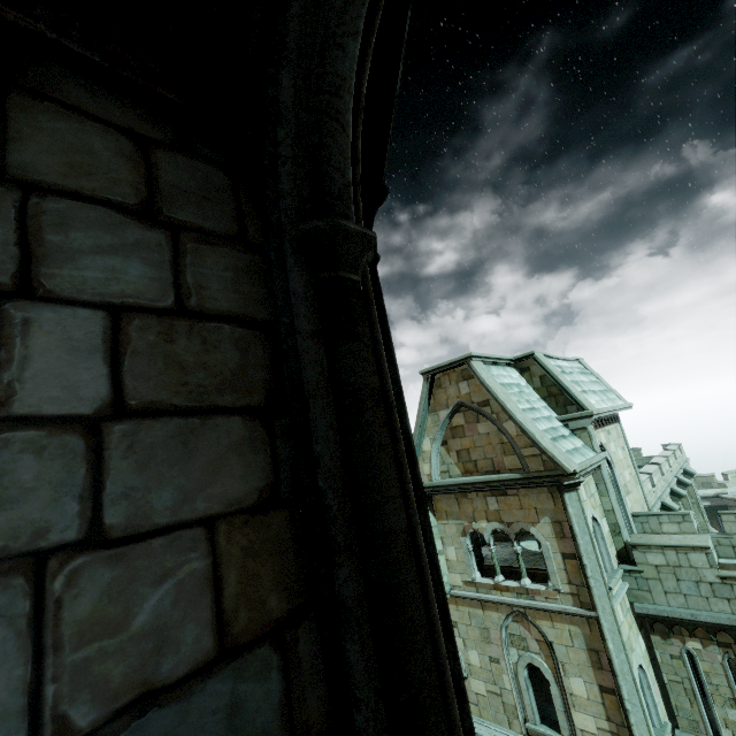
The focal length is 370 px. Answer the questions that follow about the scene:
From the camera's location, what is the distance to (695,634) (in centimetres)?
1129

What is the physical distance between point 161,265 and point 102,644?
963 millimetres

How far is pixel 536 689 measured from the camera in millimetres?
15047

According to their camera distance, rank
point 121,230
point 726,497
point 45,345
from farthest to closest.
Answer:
point 726,497 > point 121,230 > point 45,345

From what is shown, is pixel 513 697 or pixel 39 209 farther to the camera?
pixel 513 697

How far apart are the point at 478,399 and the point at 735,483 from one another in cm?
4581

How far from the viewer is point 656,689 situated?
463 inches

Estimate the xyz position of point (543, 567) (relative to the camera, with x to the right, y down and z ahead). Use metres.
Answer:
(6.98, 7.94, 14.65)

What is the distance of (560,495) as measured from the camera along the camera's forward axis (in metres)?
11.8

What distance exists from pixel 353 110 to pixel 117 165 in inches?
40.0

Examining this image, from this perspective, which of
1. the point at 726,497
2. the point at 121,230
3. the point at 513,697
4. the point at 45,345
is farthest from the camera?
the point at 726,497

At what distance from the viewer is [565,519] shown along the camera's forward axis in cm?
1168

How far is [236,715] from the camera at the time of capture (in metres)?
0.92

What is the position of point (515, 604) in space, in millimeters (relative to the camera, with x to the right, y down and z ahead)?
(5041, 8062, 12555)

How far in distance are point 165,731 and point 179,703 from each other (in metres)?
0.05

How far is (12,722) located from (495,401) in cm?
1308

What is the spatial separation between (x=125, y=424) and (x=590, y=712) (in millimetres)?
16096

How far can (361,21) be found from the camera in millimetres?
1468

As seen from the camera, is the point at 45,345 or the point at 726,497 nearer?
the point at 45,345

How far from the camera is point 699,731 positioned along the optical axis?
36.6 feet

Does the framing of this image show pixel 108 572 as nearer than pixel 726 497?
Yes

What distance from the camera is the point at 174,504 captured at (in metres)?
0.95

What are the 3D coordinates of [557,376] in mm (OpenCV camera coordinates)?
(7446, 339, 14484)
